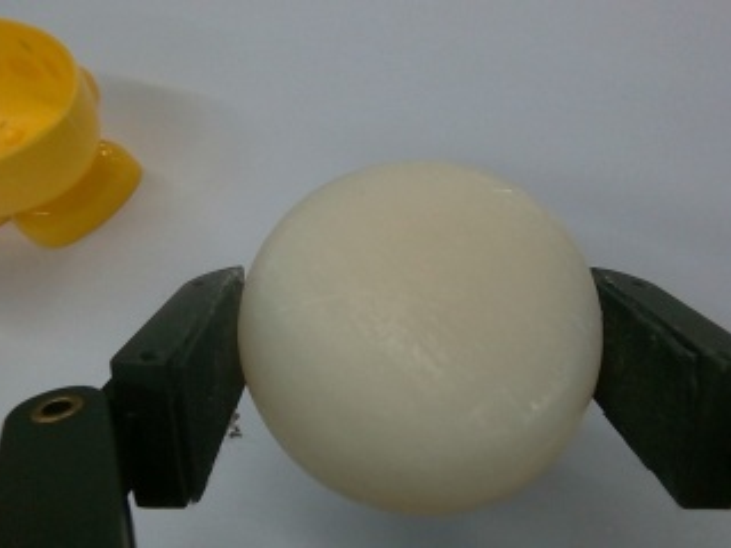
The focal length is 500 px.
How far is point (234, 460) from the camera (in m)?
0.144
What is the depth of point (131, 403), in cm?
6.5
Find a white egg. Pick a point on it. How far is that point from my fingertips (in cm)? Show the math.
Where the fingertips would meet: at (413, 302), depth: about 11.2 cm
White egg: at (419, 309), depth: about 8.0 cm
Forward = object depth - fingertip depth = 8.0 - 11.2 = -3.2 cm
Right of the fingertips: about -0.2 cm
Down from the fingertips: about -0.1 cm
Straight-line distance = sqrt(forward^2 + right^2 + down^2) = sqrt((-3.2)^2 + (-0.2)^2 + (-0.1)^2) = 3.2 cm
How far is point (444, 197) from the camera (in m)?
0.089
